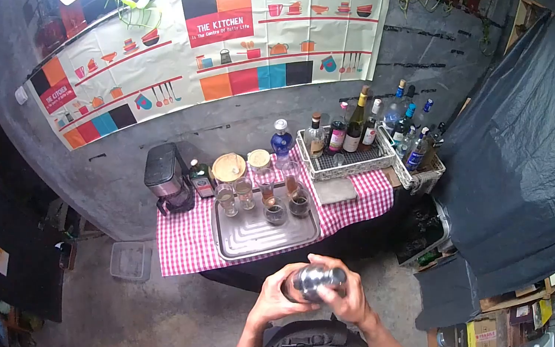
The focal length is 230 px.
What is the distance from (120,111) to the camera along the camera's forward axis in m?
0.731

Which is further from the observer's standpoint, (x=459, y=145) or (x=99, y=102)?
(x=459, y=145)

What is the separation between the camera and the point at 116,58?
0.570m

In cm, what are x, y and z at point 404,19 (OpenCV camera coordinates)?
(48.3, -61.9, 64.9)

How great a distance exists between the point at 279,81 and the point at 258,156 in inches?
14.33

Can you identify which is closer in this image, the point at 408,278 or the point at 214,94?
the point at 214,94

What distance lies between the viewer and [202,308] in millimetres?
1305

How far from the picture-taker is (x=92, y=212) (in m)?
1.086

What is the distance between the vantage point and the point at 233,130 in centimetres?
98.8

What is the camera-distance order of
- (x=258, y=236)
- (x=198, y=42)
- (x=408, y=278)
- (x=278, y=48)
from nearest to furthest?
(x=198, y=42) < (x=278, y=48) < (x=258, y=236) < (x=408, y=278)

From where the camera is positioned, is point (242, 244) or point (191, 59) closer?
point (191, 59)

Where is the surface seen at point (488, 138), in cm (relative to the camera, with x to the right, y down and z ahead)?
(91.1, -15.9, 66.8)

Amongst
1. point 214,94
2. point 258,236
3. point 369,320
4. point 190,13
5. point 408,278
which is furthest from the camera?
point 408,278

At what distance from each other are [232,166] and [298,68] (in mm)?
518

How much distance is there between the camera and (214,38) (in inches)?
25.17

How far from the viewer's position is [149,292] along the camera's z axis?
1341 mm

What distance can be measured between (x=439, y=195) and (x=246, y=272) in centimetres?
105.6

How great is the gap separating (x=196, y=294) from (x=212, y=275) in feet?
2.374

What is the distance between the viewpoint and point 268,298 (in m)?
0.399

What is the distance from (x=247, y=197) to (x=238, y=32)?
0.603 meters

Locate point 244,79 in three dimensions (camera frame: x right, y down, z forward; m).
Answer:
(-0.129, -0.348, 0.798)

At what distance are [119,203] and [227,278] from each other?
78.4cm

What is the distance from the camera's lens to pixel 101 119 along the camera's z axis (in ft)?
2.387
